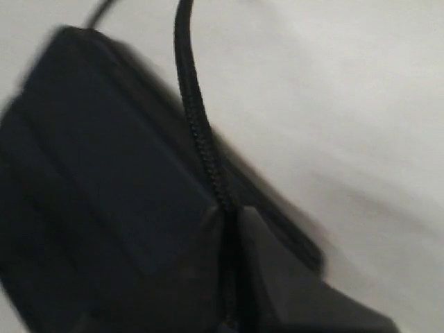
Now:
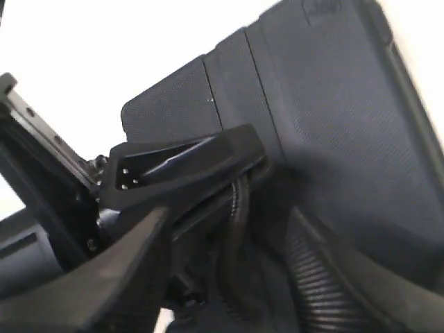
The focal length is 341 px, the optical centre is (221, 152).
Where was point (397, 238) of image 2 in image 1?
out of view
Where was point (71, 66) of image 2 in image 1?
out of view
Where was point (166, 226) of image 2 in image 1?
on the gripper
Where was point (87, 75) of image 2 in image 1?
out of view
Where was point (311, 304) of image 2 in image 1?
on the gripper
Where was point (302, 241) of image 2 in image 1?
on the gripper
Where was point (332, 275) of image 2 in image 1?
on the gripper
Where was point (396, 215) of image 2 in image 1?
out of view
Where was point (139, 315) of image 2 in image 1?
on the gripper
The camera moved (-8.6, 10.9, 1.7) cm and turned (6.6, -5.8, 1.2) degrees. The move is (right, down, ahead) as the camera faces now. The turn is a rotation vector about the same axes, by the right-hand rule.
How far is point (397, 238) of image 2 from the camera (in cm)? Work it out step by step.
Same point in image 1: out of view, so can't triangulate
Depth: about 18.0 cm
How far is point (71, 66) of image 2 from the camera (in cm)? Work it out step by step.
Same point in image 1: out of view, so can't triangulate
Depth: about 47.4 cm
